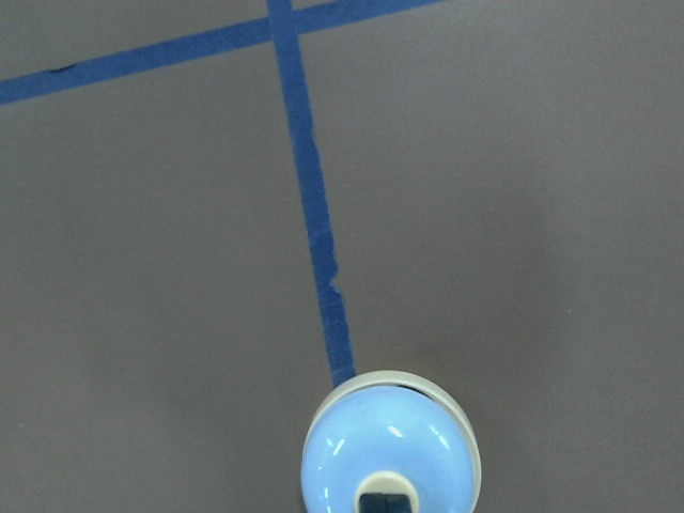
In the actual world, point (213, 423) is how far from point (172, 470)?
about 0.027 metres

Along the viewing direction, how far away is point (92, 199)?
about 0.207 metres

Let me know the depth of point (307, 244).
about 0.198 metres

Report the point-to-point distance between point (92, 199) and point (440, 68).
about 0.152 metres

distance from camera to point (172, 470)?
about 0.204 metres

Please report the distance between the lens and point (484, 440).
about 0.190 metres

depth of point (213, 423)
about 0.202 metres

Compute the depth of point (540, 273) in camera coordinates.
about 0.188 metres

